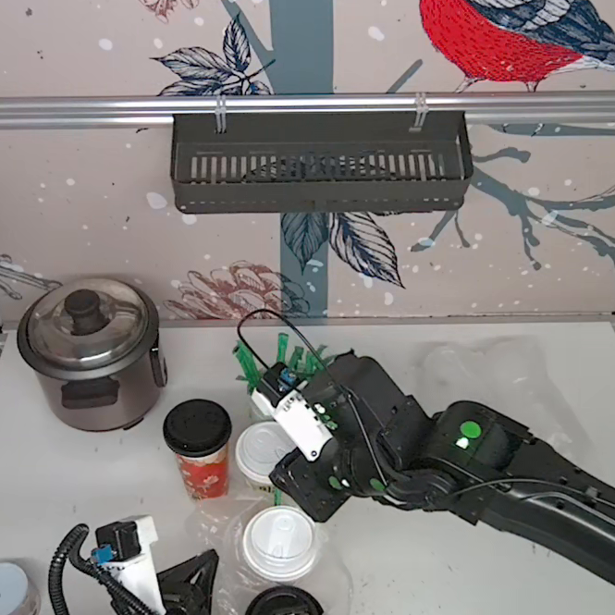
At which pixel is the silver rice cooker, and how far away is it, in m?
(93, 355), 0.936 m
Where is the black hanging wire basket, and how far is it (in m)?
(333, 162), 1.081 m
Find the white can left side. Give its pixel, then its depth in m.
(1, 595), 0.856 m
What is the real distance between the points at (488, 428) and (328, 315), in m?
0.779
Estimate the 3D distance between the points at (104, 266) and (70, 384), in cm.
30.1
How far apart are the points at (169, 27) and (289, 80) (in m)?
0.178
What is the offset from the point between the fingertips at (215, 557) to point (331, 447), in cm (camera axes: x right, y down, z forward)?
11.6, -12.5, -8.7
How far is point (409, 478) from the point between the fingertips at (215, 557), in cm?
28.4
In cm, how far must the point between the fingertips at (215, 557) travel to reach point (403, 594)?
32.5
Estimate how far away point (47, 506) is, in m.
1.014
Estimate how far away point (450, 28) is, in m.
0.898
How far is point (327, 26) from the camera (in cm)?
89.6
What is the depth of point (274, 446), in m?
0.853
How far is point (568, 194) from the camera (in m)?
1.089
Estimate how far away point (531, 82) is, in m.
0.958
